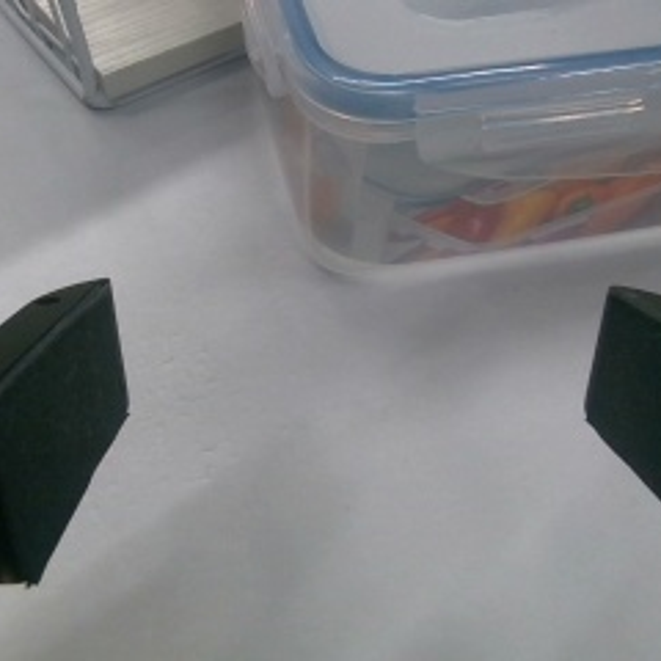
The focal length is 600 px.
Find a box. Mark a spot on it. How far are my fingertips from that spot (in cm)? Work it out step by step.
Where the fingertips would meet: at (370, 341), depth ≈ 11.2 cm
Box: at (119, 48), depth ≈ 20.0 cm
Ahead = object depth - fingertip depth = 20.0 - 11.2 = 8.8 cm
Right of the fingertips ≈ -7.6 cm
Down from the fingertips ≈ -9.7 cm
Straight-line distance = √(ahead² + right² + down²) = √(8.8² + (-7.6)² + (-9.7)²) = 15.1 cm
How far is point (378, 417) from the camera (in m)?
0.149
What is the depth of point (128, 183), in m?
0.187
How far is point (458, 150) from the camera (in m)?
0.121
